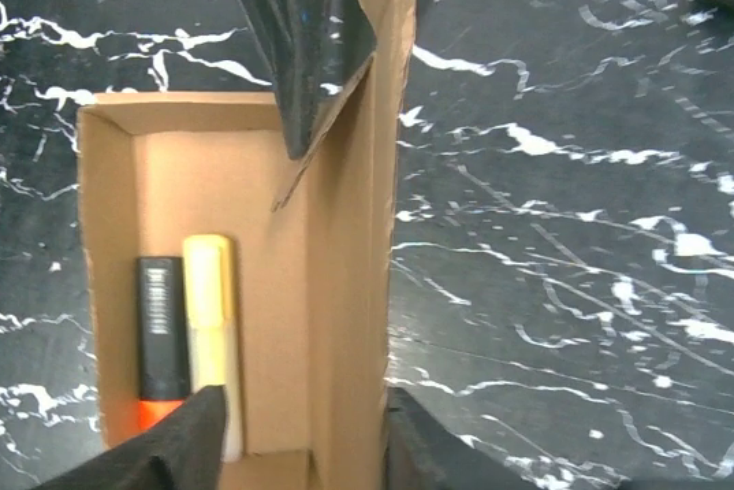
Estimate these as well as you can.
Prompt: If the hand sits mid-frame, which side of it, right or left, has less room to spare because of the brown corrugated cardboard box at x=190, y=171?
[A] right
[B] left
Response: [B] left

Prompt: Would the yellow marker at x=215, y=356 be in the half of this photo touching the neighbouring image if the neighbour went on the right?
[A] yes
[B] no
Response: [B] no

